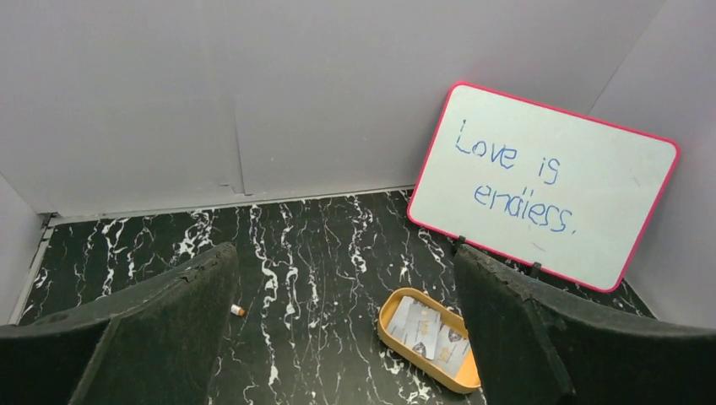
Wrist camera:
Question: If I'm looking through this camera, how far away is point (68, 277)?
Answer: about 62.7 centimeters

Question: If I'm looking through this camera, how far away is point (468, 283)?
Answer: about 13.3 centimeters

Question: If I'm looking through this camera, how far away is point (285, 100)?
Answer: about 66.3 centimeters

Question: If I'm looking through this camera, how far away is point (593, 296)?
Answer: about 71.3 centimeters

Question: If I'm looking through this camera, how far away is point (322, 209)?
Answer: about 79.3 centimeters

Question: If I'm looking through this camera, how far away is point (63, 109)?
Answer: about 58.0 centimeters

